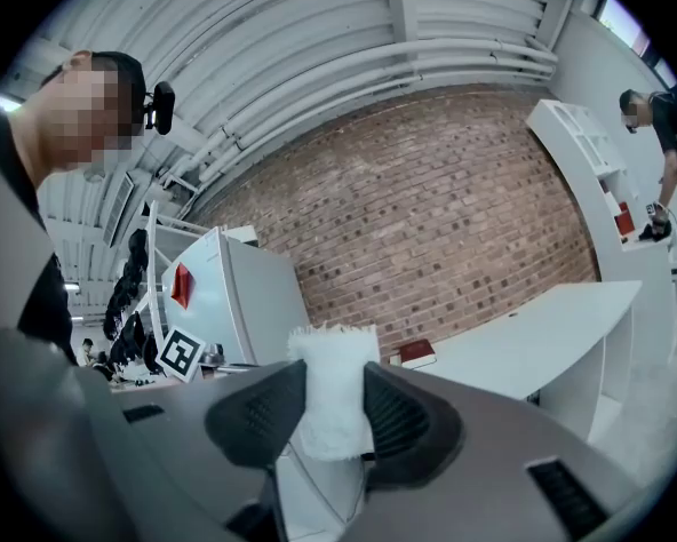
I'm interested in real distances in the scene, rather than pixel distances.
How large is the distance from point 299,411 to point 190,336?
8.51 inches

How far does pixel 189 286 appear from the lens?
0.546 meters

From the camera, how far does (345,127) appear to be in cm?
113.9

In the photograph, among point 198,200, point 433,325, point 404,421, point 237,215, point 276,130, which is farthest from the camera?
point 198,200

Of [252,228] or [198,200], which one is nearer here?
[252,228]

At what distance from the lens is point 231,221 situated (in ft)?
4.431

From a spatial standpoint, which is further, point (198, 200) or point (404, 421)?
point (198, 200)

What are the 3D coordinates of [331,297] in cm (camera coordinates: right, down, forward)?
(-4.6, 16.5, 104.1)

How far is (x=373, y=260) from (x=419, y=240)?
0.947ft

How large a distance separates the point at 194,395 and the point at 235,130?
1.586m

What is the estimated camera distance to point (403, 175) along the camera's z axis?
984mm

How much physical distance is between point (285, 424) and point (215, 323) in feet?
1.876

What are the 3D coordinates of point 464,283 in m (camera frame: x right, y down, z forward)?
(0.709, 0.063, 0.836)

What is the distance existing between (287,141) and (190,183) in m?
1.016

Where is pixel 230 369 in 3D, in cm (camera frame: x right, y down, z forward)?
(-16.1, 14.5, 20.8)

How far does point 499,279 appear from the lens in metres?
0.776

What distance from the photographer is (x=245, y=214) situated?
130.7cm

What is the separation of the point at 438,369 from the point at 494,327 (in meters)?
0.425

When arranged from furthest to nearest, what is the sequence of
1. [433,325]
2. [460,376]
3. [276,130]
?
1. [276,130]
2. [433,325]
3. [460,376]

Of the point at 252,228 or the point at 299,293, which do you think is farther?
the point at 299,293

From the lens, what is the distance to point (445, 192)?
2.967 ft

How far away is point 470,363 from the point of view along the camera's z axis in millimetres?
518

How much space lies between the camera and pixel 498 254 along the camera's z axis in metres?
0.789
